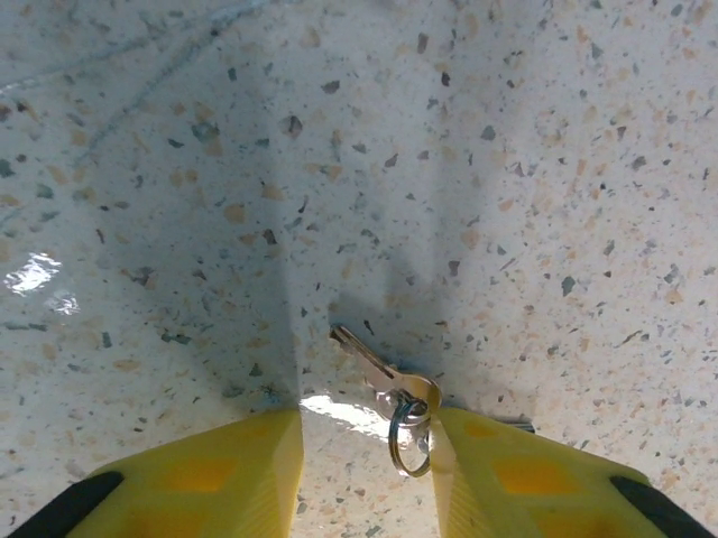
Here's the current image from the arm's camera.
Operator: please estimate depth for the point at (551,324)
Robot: 98 mm
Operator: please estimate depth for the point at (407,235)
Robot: 84 mm
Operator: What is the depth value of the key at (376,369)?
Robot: 91 mm
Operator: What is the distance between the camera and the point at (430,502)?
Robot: 107 mm
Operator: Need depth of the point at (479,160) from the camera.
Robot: 82 mm
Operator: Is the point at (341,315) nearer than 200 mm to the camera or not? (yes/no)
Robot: yes
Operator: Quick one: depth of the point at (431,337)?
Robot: 92 mm
